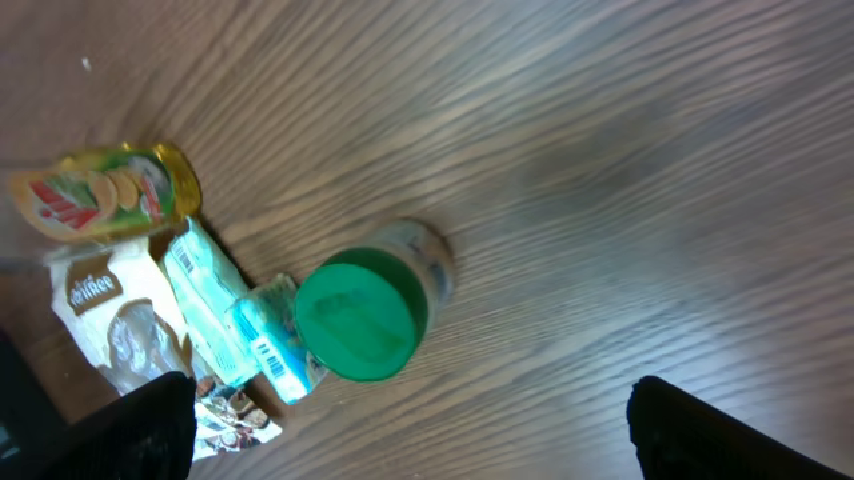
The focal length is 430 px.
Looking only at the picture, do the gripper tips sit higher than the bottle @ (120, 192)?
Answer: no
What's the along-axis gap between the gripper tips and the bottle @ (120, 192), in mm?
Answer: about 178 millimeters
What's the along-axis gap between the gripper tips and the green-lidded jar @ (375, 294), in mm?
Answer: about 103 millimeters
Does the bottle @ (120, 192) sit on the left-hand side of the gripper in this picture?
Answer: yes
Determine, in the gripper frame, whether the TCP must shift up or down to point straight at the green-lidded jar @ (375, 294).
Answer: down
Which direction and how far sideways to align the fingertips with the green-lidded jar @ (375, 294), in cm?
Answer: 2.3 centimeters left
